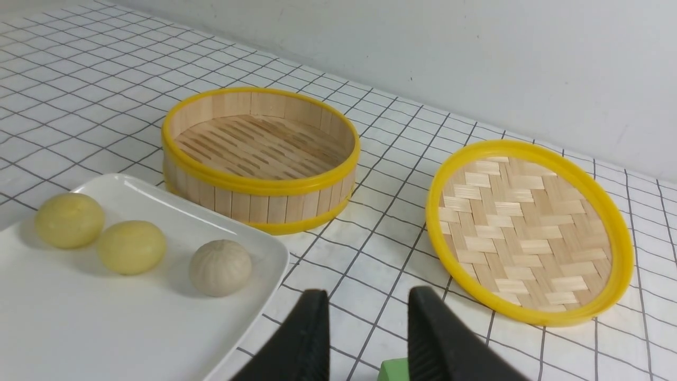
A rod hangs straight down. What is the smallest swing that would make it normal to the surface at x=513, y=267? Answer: 13°
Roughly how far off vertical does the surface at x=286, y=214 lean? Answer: 1°
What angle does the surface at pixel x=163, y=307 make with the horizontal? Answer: 1°
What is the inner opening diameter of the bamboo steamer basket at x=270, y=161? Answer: 20.4 cm
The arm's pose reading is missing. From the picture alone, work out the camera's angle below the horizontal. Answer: 35°
